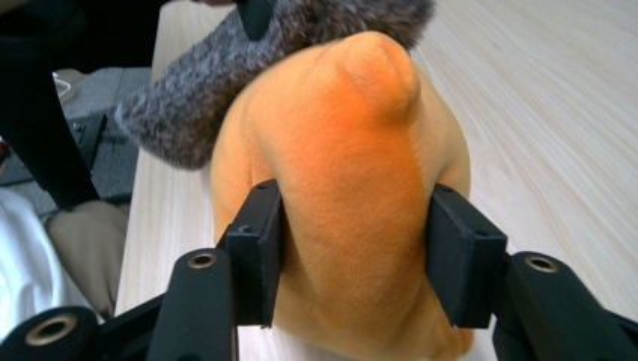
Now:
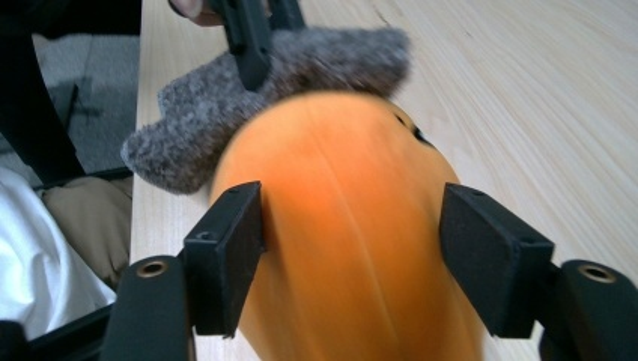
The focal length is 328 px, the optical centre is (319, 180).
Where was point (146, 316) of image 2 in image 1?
on the gripper
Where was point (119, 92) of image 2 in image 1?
hidden
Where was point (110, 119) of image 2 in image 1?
[135, 147]
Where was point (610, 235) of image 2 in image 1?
out of view
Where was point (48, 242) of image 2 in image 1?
[43, 272]
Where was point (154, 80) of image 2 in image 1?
hidden
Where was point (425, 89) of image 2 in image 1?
[450, 103]
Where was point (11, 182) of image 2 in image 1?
[15, 207]
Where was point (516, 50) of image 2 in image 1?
[552, 60]
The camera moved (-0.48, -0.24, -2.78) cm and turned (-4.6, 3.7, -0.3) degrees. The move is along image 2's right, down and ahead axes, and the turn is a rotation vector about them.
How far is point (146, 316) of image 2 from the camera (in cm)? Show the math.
Match in image 1: it moves with the camera, so can't triangulate
Estimated depth ≈ 5.2 cm
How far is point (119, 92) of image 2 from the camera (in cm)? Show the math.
Match in image 1: hidden, so can't triangulate
Estimated depth ≈ 125.5 cm
